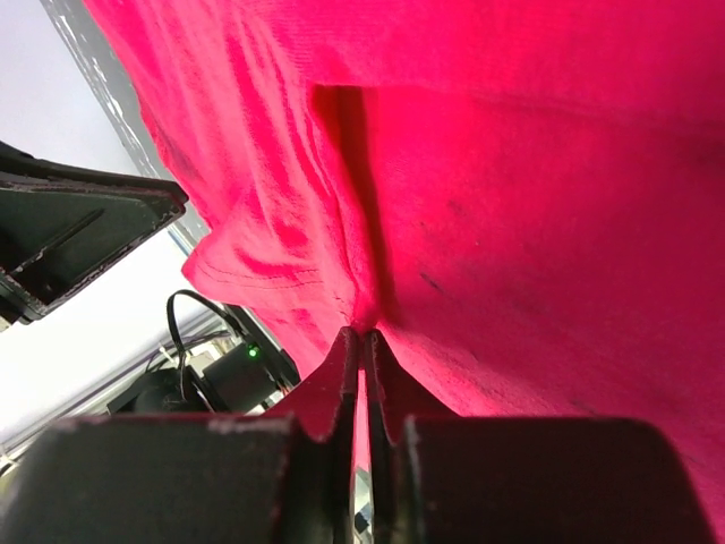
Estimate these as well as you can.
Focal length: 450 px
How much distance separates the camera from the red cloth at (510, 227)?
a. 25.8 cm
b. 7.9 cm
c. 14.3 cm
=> b. 7.9 cm
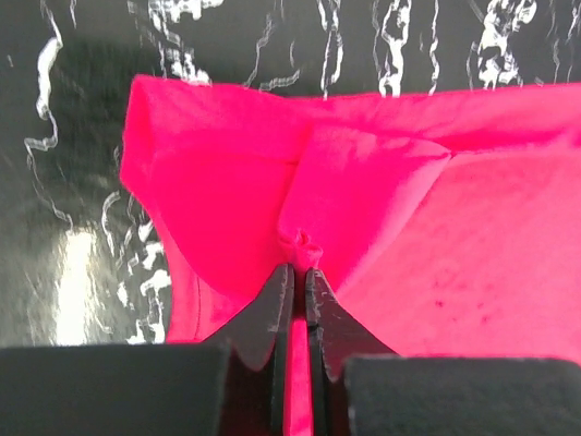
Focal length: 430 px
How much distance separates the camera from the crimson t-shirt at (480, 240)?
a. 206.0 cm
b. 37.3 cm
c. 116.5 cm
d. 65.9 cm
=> b. 37.3 cm
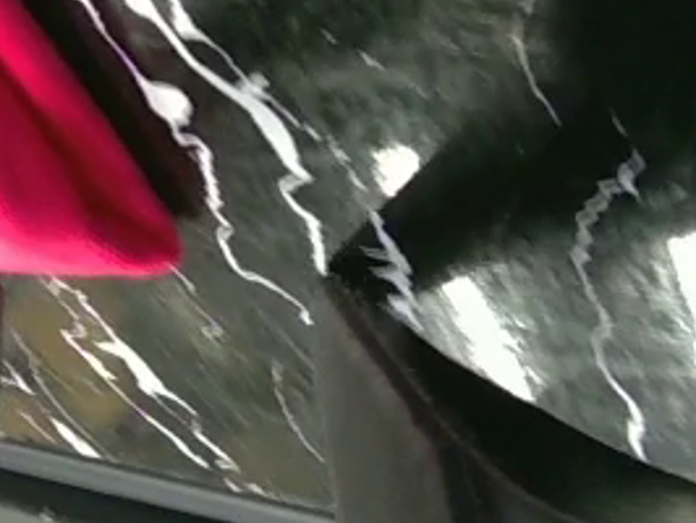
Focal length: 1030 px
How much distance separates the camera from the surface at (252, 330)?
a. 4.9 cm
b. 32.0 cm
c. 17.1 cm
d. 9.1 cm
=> c. 17.1 cm
